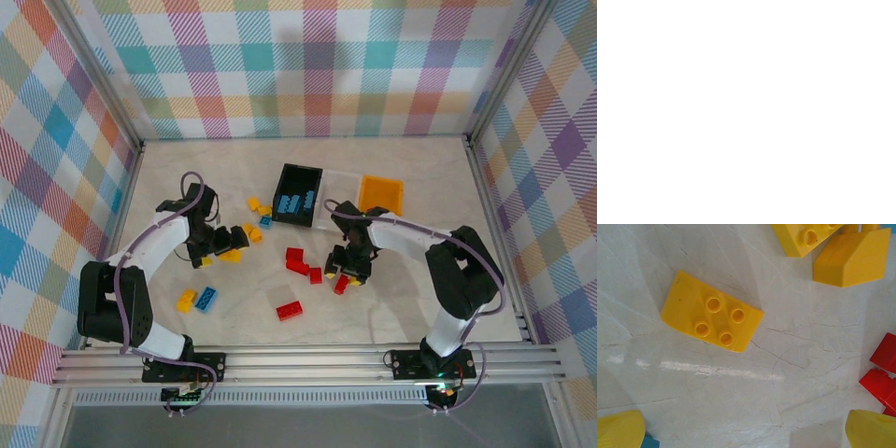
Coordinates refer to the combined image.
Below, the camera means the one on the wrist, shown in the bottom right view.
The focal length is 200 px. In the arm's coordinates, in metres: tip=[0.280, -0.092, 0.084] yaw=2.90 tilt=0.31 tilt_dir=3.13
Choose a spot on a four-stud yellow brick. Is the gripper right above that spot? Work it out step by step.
Four-stud yellow brick: at (712, 317)
Going straight down, the gripper lands at: (716, 358)
Error right in the image: about -0.004 m
Error up in the image: about 0.037 m
Image right, in the arm's axes = (cos(yaw), sin(yaw)) = (cos(2.90), sin(2.90)) = (-0.971, 0.239)
Image up, in the arm's axes = (-sin(yaw), cos(yaw)) = (-0.239, -0.971)
Move = error right * image right + error up * image up = -0.004 * (-0.971, 0.239) + 0.037 * (-0.239, -0.971) = (-0.005, -0.037) m
New position = tip + move = (0.280, -0.092) + (-0.005, -0.037) = (0.275, -0.129) m
Distance to move = sqrt((-0.005)^2 + (-0.037)^2) = 0.037 m
Lined up (within 0.02 m)? 0.037 >= 0.02, so no
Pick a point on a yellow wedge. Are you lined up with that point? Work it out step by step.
Yellow wedge: at (852, 258)
Going straight down, the gripper lands at: (716, 358)
Error right in the image: about 0.077 m
Error up in the image: about 0.069 m
Image right, in the arm's axes = (cos(yaw), sin(yaw)) = (cos(2.90), sin(2.90)) = (-0.971, 0.239)
Image up, in the arm's axes = (-sin(yaw), cos(yaw)) = (-0.239, -0.971)
Move = error right * image right + error up * image up = 0.077 * (-0.971, 0.239) + 0.069 * (-0.239, -0.971) = (-0.091, -0.049) m
New position = tip + move = (0.280, -0.092) + (-0.091, -0.049) = (0.189, -0.141) m
Distance to move = sqrt((-0.091)^2 + (-0.049)^2) = 0.103 m
Lined up (within 0.02 m)? 0.103 >= 0.02, so no
